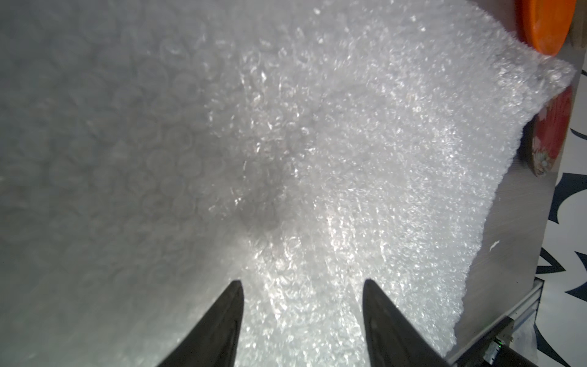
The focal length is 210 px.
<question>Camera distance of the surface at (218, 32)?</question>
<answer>95 millimeters</answer>
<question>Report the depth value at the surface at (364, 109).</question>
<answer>133 millimeters</answer>
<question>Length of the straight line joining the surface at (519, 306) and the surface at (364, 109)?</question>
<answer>635 millimeters</answer>
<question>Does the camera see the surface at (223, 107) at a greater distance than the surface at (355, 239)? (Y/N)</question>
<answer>N</answer>
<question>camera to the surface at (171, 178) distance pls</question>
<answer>97 millimeters</answer>
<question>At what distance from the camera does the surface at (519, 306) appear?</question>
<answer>454 millimeters</answer>
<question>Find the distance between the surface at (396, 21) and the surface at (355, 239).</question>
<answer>141 millimeters</answer>
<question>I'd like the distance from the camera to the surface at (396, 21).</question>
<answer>135 millimeters</answer>
